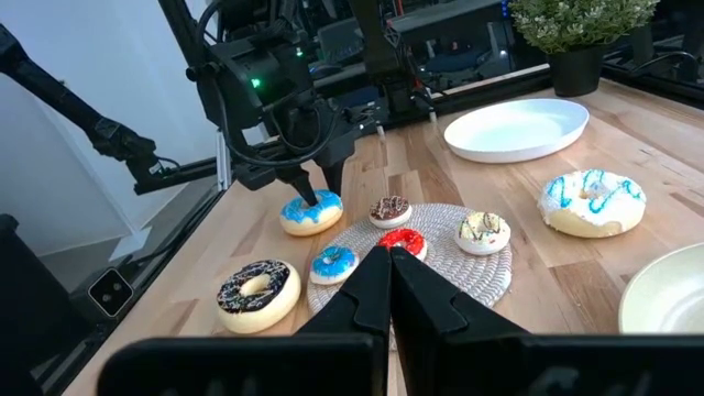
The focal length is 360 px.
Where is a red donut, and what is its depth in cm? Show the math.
Position in the image: (407, 238)
Endpoints: (386, 234), (425, 248)
Size in the image = sqrt((425 - 386)^2 + (248 - 234)^2) = 41 px
True size: about 4.0 cm
Distance from the camera = focal length * true size / size in the image = 360 * 4.0 / 41 = 35.1 cm
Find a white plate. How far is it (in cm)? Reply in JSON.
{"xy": [517, 131], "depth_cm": 52.8}
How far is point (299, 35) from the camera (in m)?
0.365
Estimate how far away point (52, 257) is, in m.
2.825
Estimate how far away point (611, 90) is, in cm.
57.6
